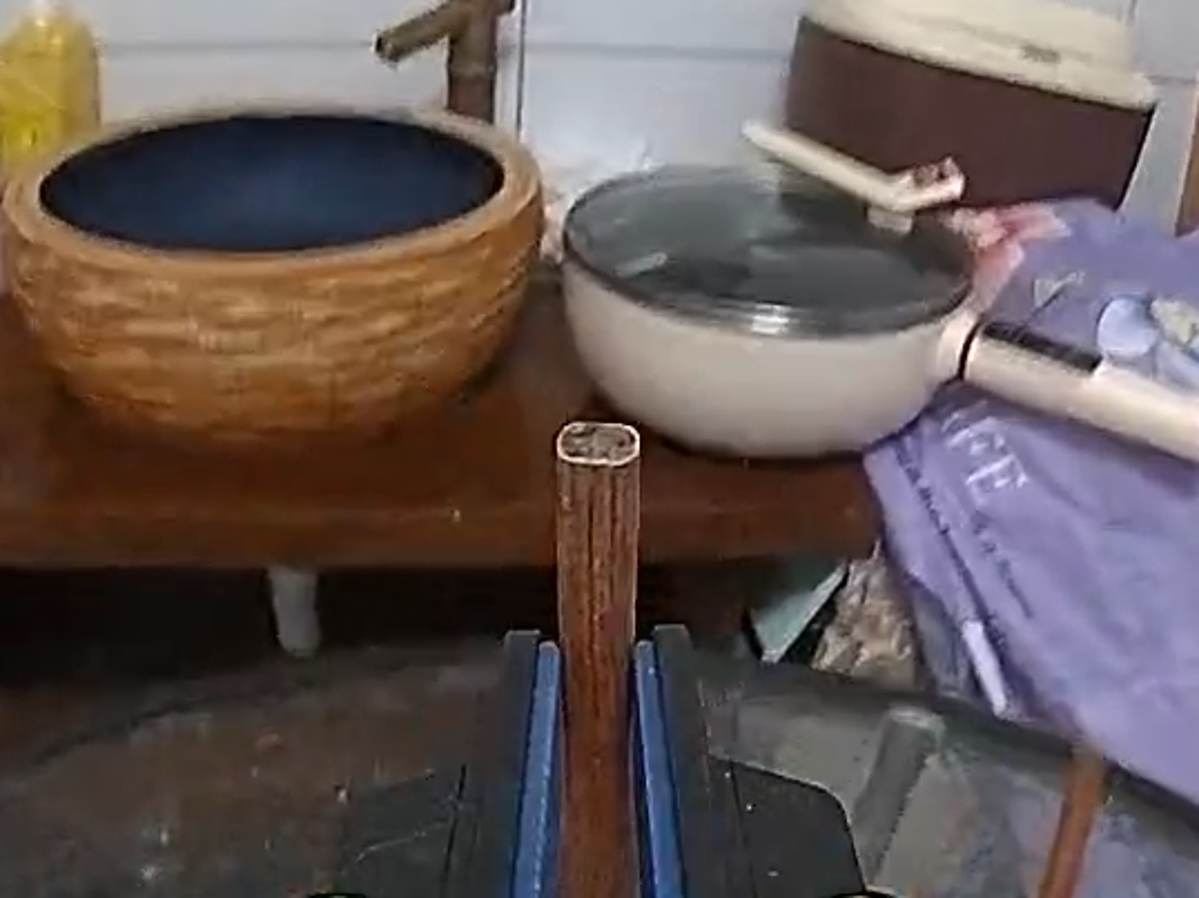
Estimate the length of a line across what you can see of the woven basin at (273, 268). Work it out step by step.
Physical size ~ 35.2 cm
Opposite edges: (7, 287), (532, 266)
Size in the image = sqrt((532 - 7)**2 + (287 - 266)**2) = 525 px
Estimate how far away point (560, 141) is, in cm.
123.5
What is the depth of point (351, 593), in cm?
110.0
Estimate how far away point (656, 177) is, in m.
1.02
